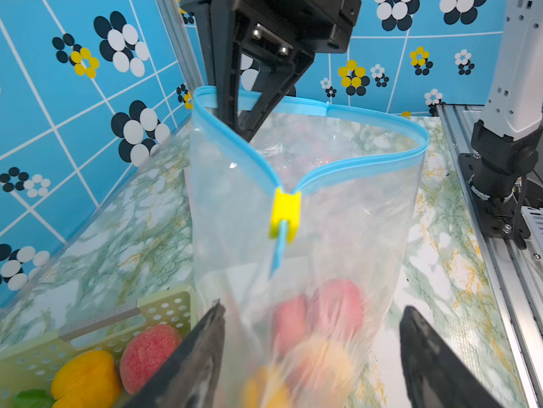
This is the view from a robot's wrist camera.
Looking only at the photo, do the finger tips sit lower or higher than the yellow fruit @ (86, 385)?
higher
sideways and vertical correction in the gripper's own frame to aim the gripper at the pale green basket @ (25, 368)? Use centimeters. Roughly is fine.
32 cm left, then 24 cm down
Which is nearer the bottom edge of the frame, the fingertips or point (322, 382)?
point (322, 382)
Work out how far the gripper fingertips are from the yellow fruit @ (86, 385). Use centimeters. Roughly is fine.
approx 35 cm
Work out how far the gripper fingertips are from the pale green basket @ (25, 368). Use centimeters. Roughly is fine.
approx 41 cm
